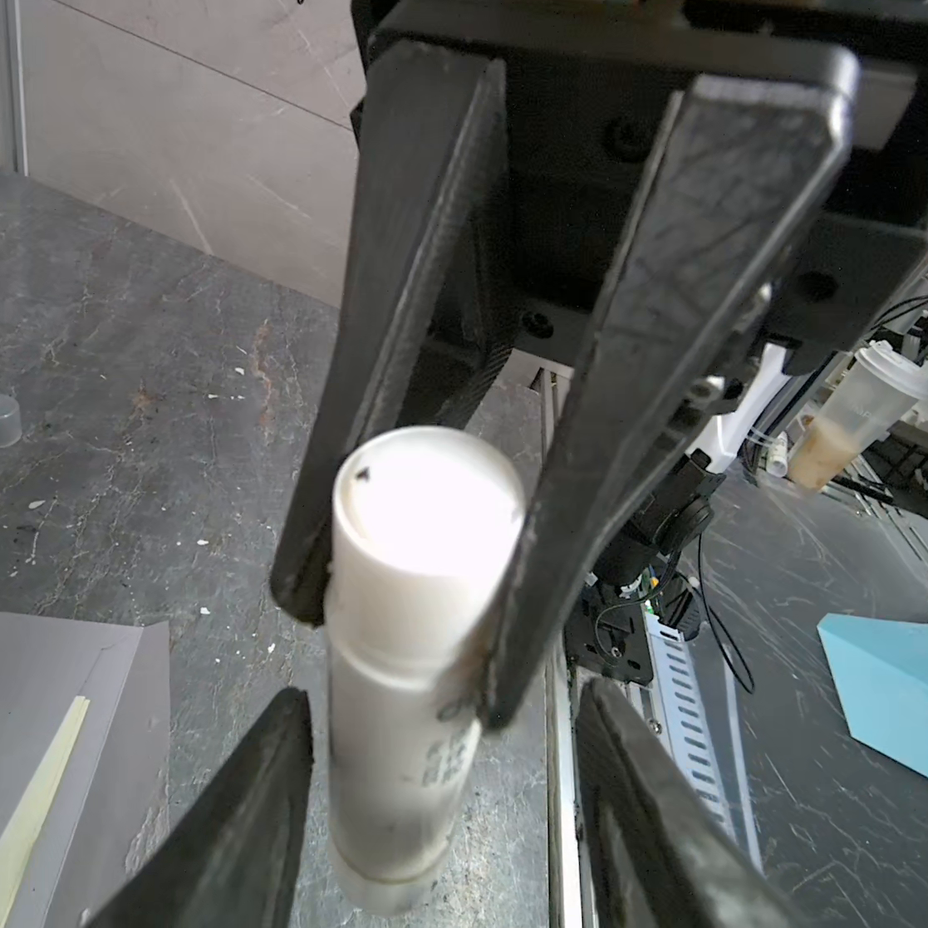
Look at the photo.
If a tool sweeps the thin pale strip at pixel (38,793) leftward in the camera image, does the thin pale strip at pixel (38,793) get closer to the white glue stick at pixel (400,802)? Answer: No.
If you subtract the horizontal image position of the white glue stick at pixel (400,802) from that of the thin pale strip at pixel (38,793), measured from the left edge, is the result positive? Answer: No.
